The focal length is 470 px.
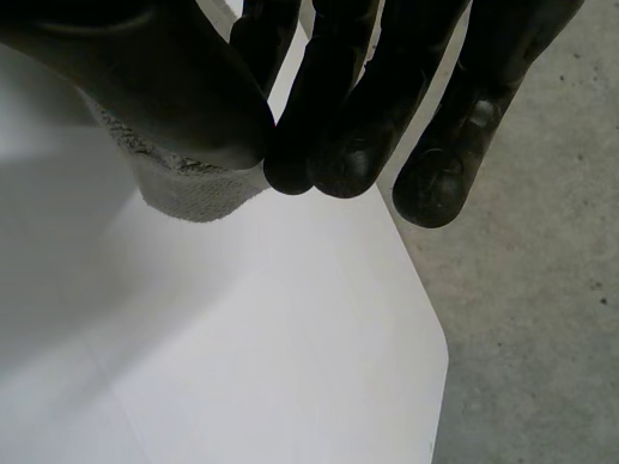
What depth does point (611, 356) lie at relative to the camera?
64.5 cm

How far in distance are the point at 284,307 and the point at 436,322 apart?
414 millimetres

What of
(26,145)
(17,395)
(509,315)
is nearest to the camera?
(17,395)

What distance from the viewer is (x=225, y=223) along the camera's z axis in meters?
0.32

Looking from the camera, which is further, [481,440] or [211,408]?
[481,440]

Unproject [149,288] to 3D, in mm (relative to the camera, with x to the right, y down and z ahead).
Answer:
(-82, 29, 237)

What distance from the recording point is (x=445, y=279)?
2.278 ft

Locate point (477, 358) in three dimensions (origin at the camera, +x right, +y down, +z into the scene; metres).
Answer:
(0.246, 0.186, 0.710)

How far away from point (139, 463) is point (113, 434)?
1.8 cm

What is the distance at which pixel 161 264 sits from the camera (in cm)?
25.1

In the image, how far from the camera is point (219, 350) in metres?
0.27

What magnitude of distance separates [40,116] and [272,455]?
22.2 cm

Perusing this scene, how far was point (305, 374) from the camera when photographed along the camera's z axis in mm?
337

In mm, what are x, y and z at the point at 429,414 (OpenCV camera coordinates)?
(134, 205, 537)

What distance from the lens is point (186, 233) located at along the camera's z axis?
279mm

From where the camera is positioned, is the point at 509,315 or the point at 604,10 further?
the point at 509,315

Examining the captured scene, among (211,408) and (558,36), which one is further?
(558,36)

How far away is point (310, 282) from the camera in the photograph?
1.295 ft

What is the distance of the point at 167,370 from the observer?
228mm

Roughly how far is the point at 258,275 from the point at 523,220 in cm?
44.6

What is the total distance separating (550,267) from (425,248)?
0.16 meters

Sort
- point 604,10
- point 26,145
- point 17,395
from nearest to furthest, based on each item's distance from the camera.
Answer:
point 17,395 < point 26,145 < point 604,10

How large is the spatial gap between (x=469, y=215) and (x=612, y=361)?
26.7cm
